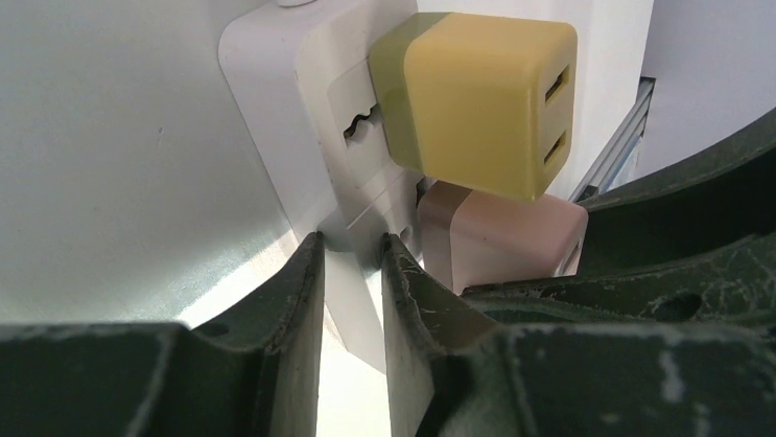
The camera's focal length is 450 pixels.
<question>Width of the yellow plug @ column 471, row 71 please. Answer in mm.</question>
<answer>It's about 49 mm across.</answer>
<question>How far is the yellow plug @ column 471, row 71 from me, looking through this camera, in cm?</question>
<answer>9.8 cm, roughly.</answer>
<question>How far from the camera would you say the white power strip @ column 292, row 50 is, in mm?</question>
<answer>It's about 100 mm away.</answer>
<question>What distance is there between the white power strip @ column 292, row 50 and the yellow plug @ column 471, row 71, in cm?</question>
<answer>I get 4.0 cm.</answer>
